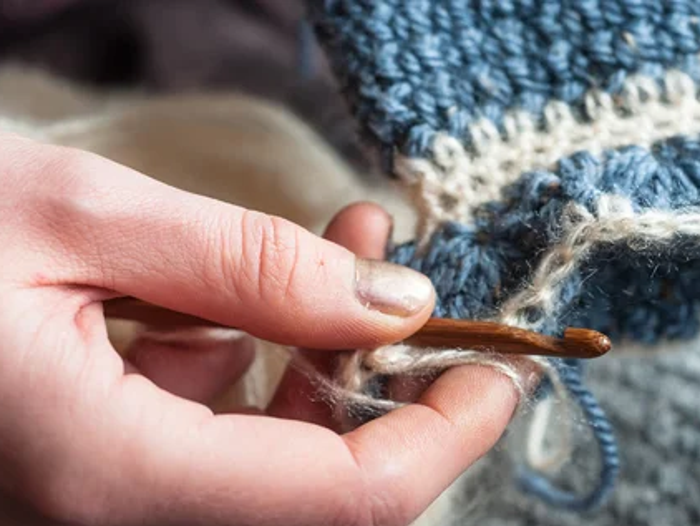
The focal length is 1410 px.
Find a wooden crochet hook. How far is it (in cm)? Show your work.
Location: (422, 337)
Opposite edges: (103, 307), (611, 347)
Size in the image = √((611 − 103)² + (347 − 307)²) = 510 px
Real size ≈ 8.2 cm
Depth = focal length × real size / size in the image = 1410 × 8.2 / 510 = 22.7 cm
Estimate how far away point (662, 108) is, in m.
0.248
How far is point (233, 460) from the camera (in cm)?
21.2
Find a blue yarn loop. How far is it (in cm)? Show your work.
Location: (599, 438)
Opposite edges: (571, 510), (581, 364)
Size in the image = √((581 − 571)² + (510 − 364)²) = 146 px
Real size ≈ 2.8 cm
Depth = focal length × real size / size in the image = 1410 × 2.8 / 146 = 27.0 cm
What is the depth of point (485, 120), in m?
0.248
